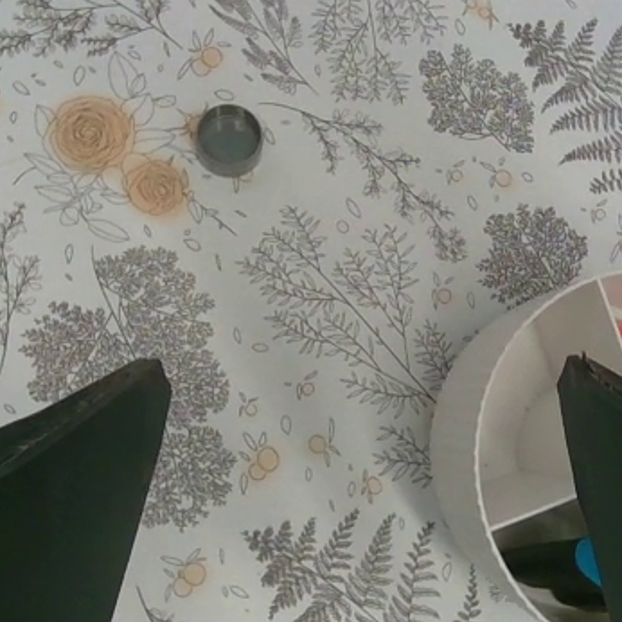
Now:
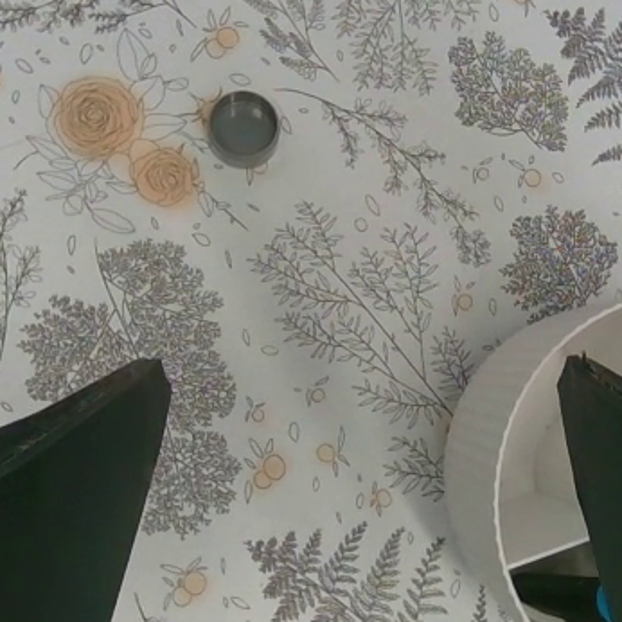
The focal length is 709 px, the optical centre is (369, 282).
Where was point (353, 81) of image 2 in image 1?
[331, 94]
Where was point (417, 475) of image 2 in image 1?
[406, 462]
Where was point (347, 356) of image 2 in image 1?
[334, 351]
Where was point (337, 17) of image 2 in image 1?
[313, 35]
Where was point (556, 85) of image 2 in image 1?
[521, 92]
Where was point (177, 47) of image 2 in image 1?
[164, 67]
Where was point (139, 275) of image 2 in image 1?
[134, 280]
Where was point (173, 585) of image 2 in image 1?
[173, 576]
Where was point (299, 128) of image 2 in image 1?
[281, 138]
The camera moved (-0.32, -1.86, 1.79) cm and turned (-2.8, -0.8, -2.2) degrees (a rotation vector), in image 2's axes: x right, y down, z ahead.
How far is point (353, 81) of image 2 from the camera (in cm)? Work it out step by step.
Same point in image 1: (331, 94)
Lens distortion: small
Corrected for the turn = (331, 94) rotated by (2.8, 0.8, 2.2) degrees = (348, 55)
Parallax in y = 55 - 81 = -26 px
Pixels from centre = 55 - 282 = -227 px
Depth = (focal length · move down - pixels from centre · move ahead) / parallax = (709 · (-1.86) - (-227) · 1.79) / (-26) = (-1318.74 - (-406.33)) / (-26) = -912.41 / (-26) = 35.1 cm
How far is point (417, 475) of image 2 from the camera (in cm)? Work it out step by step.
Same point in image 1: (406, 462)
Lens distortion: small
Corrected for the turn = (406, 462) rotated by (2.8, 0.8, 2.2) degrees = (409, 427)
Parallax in y = 427 - 475 = -48 px
Pixels from centre = 427 - 282 = 145 px
Depth = (focal length · move down - pixels from centre · move ahead) / parallax = (709 · (-1.86) - 145 · 1.79) / (-48) = (-1318.74 - 259.55) / (-48) = -1578.29 / (-48) = 32.9 cm
